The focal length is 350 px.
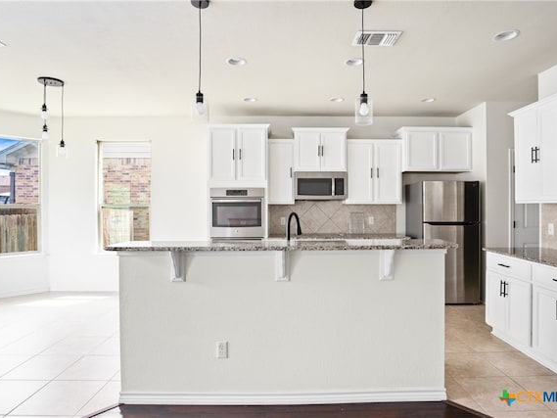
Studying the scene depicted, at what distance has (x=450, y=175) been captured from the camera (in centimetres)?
515

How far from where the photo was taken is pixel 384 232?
511 centimetres

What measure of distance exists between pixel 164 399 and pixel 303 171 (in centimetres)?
320

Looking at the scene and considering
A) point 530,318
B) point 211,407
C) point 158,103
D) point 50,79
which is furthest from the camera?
point 158,103

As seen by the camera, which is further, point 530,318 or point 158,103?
point 158,103

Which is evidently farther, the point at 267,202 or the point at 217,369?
the point at 267,202

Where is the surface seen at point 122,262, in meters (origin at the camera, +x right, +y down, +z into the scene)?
(-1.00, 0.35, 2.20)

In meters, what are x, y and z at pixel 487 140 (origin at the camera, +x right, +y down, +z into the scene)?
(2.70, -0.88, 4.53)

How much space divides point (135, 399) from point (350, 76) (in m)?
3.36

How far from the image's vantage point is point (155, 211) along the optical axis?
5.12m

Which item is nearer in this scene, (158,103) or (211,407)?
(211,407)

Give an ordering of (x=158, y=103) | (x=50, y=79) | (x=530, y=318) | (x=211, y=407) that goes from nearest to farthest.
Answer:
(x=211, y=407) → (x=530, y=318) → (x=50, y=79) → (x=158, y=103)

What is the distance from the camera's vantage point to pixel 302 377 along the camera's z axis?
225cm

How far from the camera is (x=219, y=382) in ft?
7.31

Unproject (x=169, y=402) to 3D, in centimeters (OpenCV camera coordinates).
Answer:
(-70, 124, 220)

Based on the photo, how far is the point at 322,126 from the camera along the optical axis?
16.7ft

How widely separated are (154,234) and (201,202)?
863mm

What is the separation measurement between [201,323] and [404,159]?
3.65m

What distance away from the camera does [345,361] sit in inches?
89.3

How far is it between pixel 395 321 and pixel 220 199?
2.85m

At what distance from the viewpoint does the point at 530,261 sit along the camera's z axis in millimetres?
2894

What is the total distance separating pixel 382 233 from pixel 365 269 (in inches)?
116

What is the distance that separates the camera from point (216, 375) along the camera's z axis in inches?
87.7
